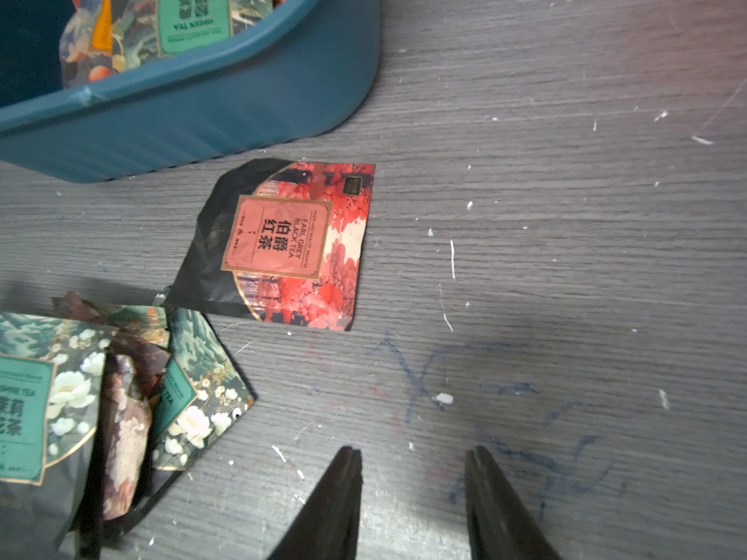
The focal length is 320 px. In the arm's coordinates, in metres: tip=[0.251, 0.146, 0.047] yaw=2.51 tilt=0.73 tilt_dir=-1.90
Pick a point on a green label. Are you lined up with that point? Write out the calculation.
Green label: pixel (193, 15)
Going straight down, the gripper lands at: (446, 432)
Offset right in the picture ~ -0.115 m
Offset up in the picture ~ 0.178 m
Picture right, in the arm's axes = (cos(yaw), sin(yaw)) = (cos(2.51), sin(2.51)) = (-0.807, 0.590)
Picture up, in the arm's axes = (-sin(yaw), cos(yaw)) = (-0.590, -0.807)
Move = offset right * picture right + offset up * picture up = -0.115 * (-0.807, 0.590) + 0.178 * (-0.590, -0.807) = (-0.012, -0.211) m
New position = tip + move = (0.251, 0.146) + (-0.012, -0.211) = (0.239, -0.065) m
Distance to move = sqrt((-0.012)**2 + (-0.211)**2) = 0.211 m
Lined up (within 0.02 m)? 0.211 >= 0.02, so no
